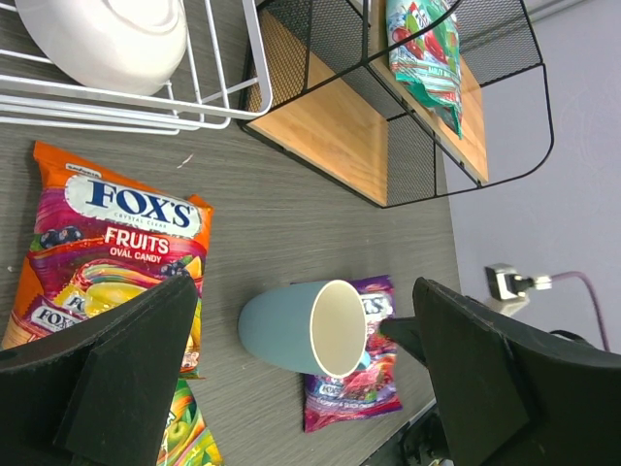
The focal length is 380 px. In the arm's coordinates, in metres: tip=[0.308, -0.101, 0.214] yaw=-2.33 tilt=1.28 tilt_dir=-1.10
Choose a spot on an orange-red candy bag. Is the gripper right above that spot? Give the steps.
Orange-red candy bag: pixel (113, 237)
Going straight down, the gripper lands at: (99, 303)
Gap right in the picture: about -0.011 m (as if seen from straight overhead; perspective puts the point's pixel right of the landing spot)
Gap up in the picture: about 0.042 m
Picture right, in the arm's axes = (cos(yaw), sin(yaw)) = (cos(-2.33), sin(-2.33)) = (-0.688, -0.725)
Picture up, in the arm's axes = (-sin(yaw), cos(yaw)) = (0.725, -0.688)
Move = gap right * picture right + gap up * picture up = -0.011 * (-0.688, -0.725) + 0.042 * (0.725, -0.688) = (0.038, -0.021) m
Goal = tip + move = (0.308, -0.101) + (0.038, -0.021) = (0.346, -0.122) m
Distance to move = sqrt(0.038^2 + (-0.021)^2) = 0.043 m
Lined up (within 0.02 m)? 0.043 >= 0.02, so no
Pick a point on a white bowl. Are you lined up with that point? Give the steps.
White bowl: pixel (123, 46)
Going straight down, the gripper lands at: (99, 303)
Gap right in the picture: about -0.033 m (as if seen from straight overhead; perspective puts the point's pixel right of the landing spot)
Gap up in the picture: about 0.159 m
Picture right, in the arm's axes = (cos(yaw), sin(yaw)) = (cos(-2.33), sin(-2.33)) = (-0.688, -0.725)
Picture up, in the arm's axes = (-sin(yaw), cos(yaw)) = (0.725, -0.688)
Move = gap right * picture right + gap up * picture up = -0.033 * (-0.688, -0.725) + 0.159 * (0.725, -0.688) = (0.138, -0.085) m
Goal = tip + move = (0.308, -0.101) + (0.138, -0.085) = (0.446, -0.186) m
Distance to move = sqrt(0.138^2 + (-0.085)^2) = 0.162 m
Lined up (within 0.02 m)? 0.162 >= 0.02, so no
